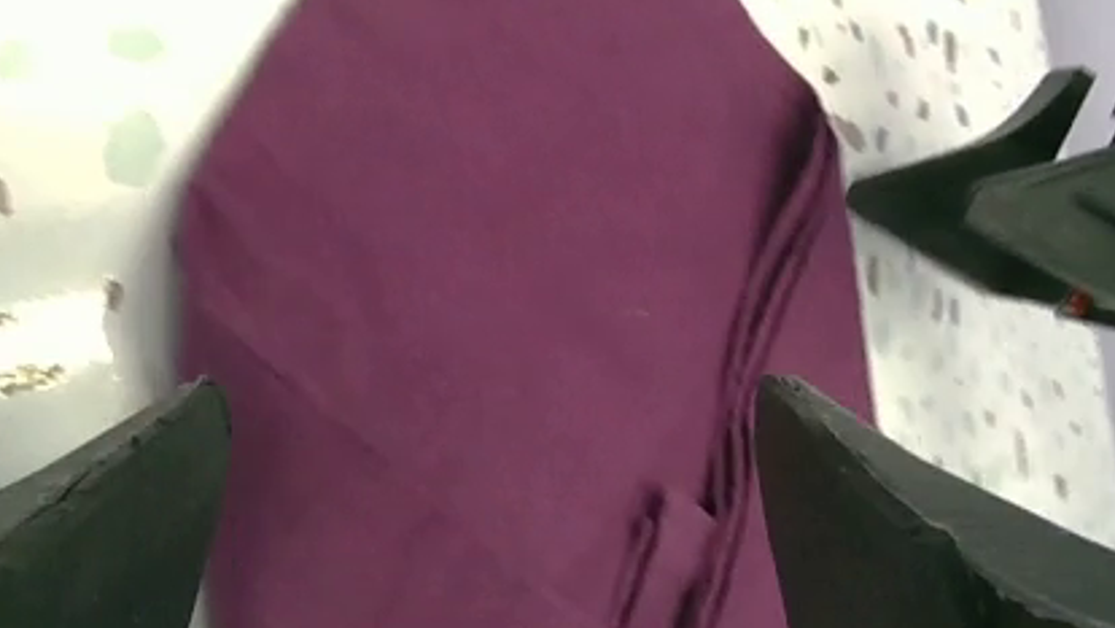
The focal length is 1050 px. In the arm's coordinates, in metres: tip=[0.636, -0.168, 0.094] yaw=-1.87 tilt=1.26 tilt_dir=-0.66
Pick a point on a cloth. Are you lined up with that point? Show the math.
Cloth: pixel (513, 214)
Going straight down, the gripper lands at: (219, 417)
Gap right in the picture ≈ 0.078 m
Gap up in the picture ≈ 0.055 m
Picture right, in the arm's axes = (cos(yaw), sin(yaw)) = (cos(-1.87), sin(-1.87)) = (-0.295, -0.956)
Picture up, in the arm's axes = (-sin(yaw), cos(yaw)) = (0.956, -0.295)
Move = gap right · picture right + gap up · picture up = 0.078 · (-0.295, -0.956) + 0.055 · (0.956, -0.295) = (0.030, -0.091) m
New position = tip + move = (0.636, -0.168) + (0.030, -0.091) = (0.666, -0.259) m
Length of the move = √(0.030² + (-0.091)²) = 0.096 m
Lined up (within 0.02 m)? 0.096 ≥ 0.02, so no
